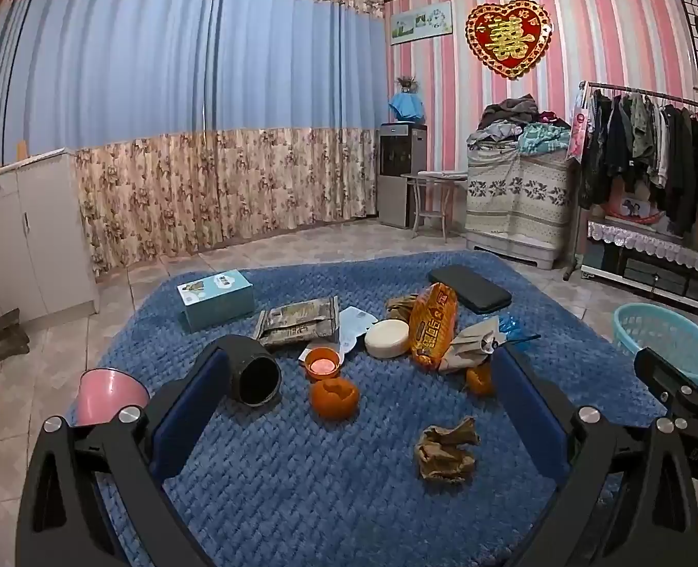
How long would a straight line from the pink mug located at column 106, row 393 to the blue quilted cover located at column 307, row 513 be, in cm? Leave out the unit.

20.1

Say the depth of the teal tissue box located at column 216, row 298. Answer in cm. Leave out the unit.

43.9

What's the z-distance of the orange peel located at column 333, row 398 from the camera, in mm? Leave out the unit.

286

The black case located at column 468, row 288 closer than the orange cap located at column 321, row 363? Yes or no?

No.

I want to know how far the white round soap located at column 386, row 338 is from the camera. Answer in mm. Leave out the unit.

387

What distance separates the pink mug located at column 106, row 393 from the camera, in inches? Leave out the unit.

8.4

